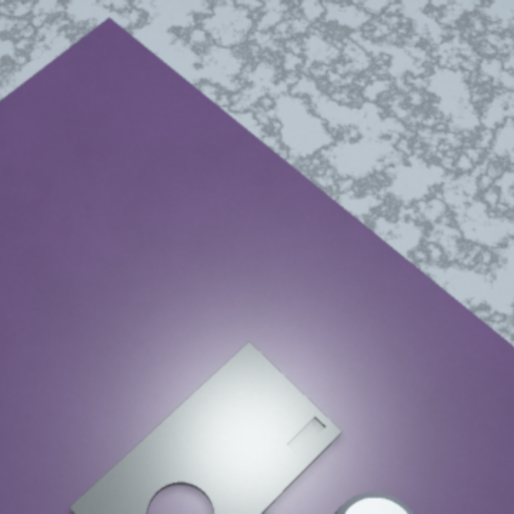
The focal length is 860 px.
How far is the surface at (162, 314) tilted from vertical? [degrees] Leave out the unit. 90
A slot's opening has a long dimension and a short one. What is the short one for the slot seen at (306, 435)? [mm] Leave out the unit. 11
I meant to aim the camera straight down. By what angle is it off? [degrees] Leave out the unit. 25
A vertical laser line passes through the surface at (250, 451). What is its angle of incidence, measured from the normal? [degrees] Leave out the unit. 0
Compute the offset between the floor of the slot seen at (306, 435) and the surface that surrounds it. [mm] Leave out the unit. 5
